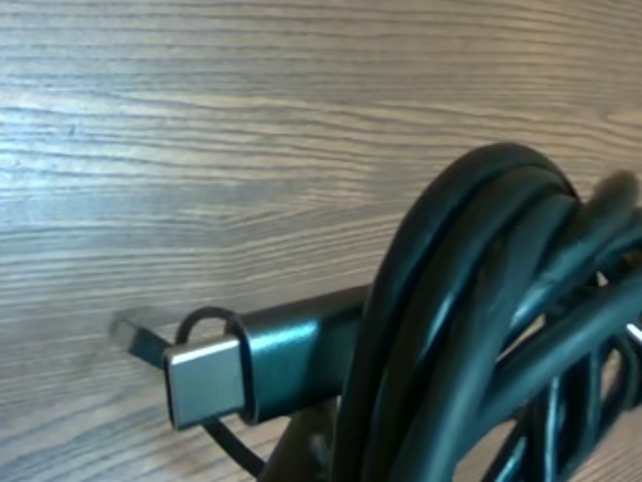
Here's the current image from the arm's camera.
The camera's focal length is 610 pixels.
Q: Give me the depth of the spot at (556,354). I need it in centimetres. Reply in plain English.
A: Around 8.1 cm.
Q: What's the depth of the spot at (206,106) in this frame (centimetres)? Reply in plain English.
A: Its depth is about 36.8 cm.
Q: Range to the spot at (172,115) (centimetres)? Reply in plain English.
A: I'd estimate 35.8 cm.
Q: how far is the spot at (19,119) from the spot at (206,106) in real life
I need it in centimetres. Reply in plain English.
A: I'd say 9.9 cm.
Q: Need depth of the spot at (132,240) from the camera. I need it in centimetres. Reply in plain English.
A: It's roughly 34.8 cm from the lens.
